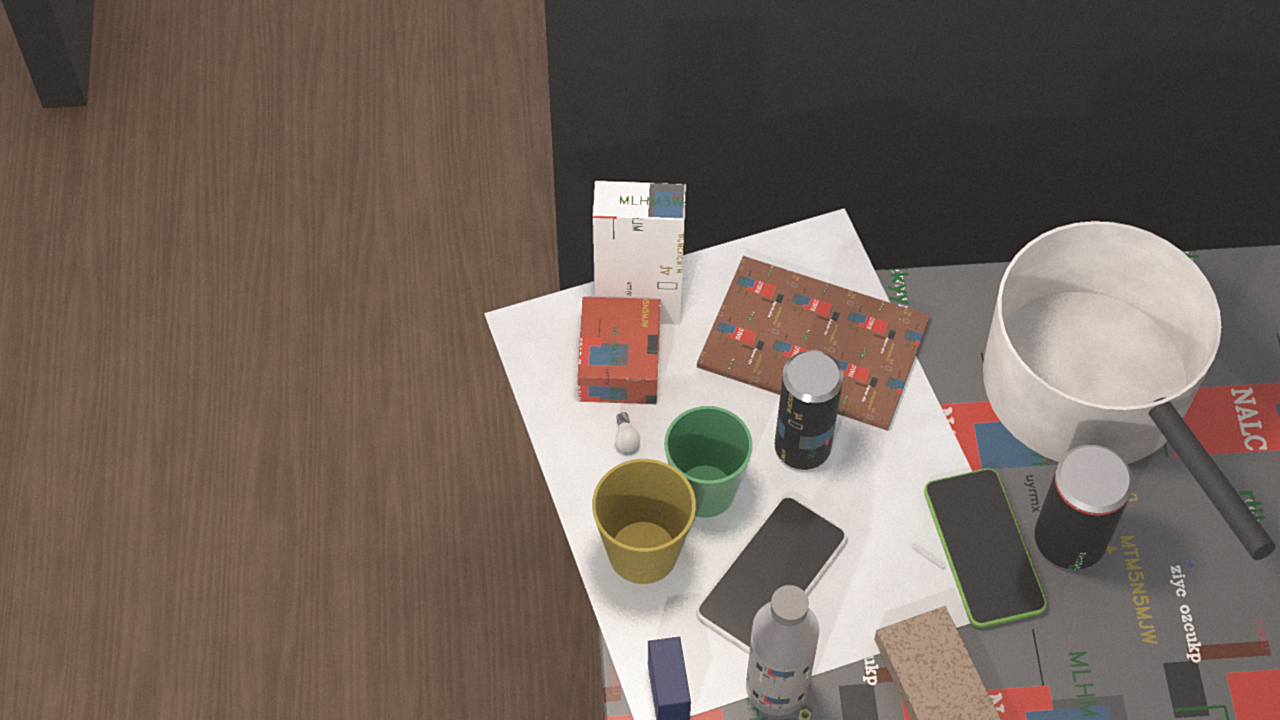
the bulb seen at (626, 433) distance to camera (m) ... 1.94
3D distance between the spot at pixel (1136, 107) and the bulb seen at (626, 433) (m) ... 0.84
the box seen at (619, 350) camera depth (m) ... 1.96
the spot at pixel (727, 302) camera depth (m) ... 2.03
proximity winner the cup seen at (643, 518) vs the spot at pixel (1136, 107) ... cup seen at (643, 518)
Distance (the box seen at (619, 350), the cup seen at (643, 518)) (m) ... 0.16
